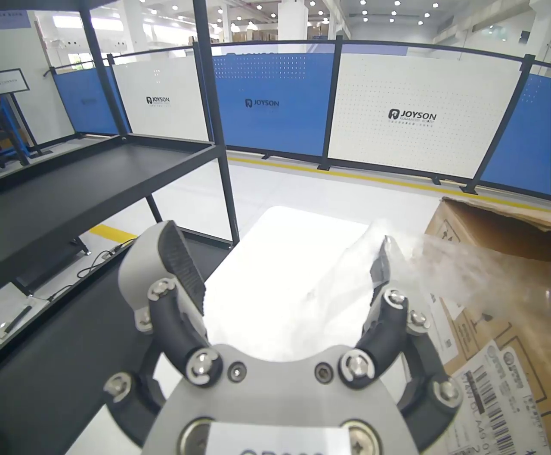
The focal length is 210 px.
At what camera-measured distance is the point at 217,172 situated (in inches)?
87.65

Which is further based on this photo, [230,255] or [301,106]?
[301,106]

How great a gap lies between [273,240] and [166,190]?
1.85 meters

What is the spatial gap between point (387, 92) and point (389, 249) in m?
2.28

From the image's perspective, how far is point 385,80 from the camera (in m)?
1.75

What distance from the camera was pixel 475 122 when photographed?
1.67 m

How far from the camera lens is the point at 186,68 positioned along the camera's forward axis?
7.110 ft

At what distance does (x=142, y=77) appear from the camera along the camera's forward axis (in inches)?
92.11

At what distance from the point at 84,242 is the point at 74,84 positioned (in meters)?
2.56

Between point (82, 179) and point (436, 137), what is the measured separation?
8.167 feet

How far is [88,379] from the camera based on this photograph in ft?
1.31

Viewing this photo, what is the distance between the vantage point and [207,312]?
0.904 ft

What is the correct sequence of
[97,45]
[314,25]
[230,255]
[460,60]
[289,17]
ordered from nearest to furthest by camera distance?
[230,255]
[97,45]
[460,60]
[289,17]
[314,25]

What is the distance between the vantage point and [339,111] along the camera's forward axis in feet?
6.63

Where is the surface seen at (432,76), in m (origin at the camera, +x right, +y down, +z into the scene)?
(1.276, -1.273, 1.606)

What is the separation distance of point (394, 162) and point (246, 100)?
172.5cm

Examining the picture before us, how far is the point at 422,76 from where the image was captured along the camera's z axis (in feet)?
5.38

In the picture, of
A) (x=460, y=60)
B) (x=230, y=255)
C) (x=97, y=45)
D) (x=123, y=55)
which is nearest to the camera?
(x=230, y=255)

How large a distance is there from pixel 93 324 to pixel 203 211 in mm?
1187

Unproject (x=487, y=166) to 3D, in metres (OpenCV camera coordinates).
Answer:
(1.982, -0.588, 1.823)

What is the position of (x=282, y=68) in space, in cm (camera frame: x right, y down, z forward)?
(1.8, -154.6, 194.0)

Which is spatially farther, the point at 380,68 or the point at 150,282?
the point at 380,68

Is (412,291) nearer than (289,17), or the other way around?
(412,291)
